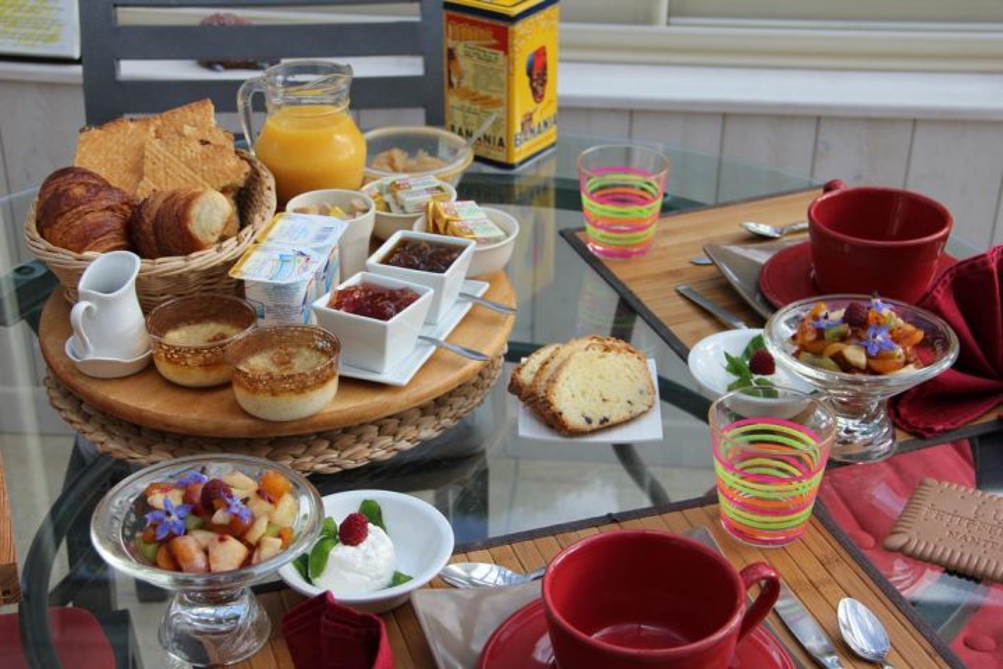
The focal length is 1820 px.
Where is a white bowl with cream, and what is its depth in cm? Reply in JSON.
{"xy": [407, 541], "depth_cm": 127.9}
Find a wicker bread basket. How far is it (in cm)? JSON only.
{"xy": [181, 265], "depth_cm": 144.9}
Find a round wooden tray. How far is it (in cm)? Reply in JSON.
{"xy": [223, 406], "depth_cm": 139.2}
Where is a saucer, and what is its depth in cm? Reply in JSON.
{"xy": [800, 276], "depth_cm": 159.7}
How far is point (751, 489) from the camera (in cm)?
128.1
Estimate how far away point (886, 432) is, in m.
1.41
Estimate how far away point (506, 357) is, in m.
1.53
